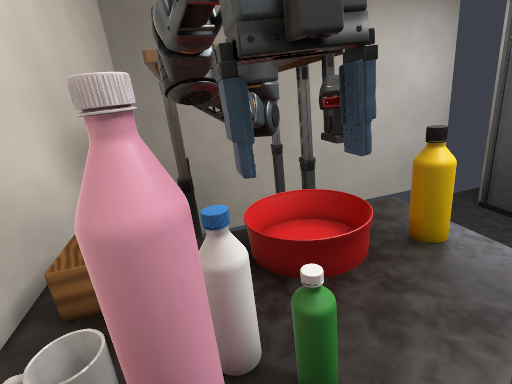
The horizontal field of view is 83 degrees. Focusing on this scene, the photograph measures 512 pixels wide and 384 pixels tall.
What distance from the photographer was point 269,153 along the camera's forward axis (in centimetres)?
284.1

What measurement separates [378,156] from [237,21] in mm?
3276

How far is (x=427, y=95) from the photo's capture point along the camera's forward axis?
3.095 metres

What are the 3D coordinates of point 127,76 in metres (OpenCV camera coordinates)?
(-0.077, -0.069, 0.174)

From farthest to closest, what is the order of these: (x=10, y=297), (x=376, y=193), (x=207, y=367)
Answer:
(x=376, y=193) > (x=10, y=297) > (x=207, y=367)

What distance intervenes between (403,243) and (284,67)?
0.923 metres

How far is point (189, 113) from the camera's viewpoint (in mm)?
2551

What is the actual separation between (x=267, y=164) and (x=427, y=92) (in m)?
1.889

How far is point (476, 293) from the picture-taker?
18.29 inches

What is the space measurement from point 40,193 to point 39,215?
2.18 inches

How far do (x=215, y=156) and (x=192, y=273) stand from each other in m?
2.566

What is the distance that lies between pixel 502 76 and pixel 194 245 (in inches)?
125.45

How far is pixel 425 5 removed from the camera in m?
2.805

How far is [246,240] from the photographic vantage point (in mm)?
717

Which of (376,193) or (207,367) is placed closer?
(207,367)

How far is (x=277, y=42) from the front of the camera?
0.633ft

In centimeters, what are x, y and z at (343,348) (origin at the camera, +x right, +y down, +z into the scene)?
(11.9, 21.3, 39.6)

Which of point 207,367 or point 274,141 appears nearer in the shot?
point 207,367

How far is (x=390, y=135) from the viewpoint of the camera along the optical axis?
3.123 m

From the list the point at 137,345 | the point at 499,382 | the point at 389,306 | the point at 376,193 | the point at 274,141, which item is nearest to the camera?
the point at 137,345

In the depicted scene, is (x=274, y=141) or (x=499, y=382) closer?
(x=499, y=382)

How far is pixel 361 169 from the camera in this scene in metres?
3.154

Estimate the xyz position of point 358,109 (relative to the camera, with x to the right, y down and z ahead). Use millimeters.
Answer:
(82, -66, 232)
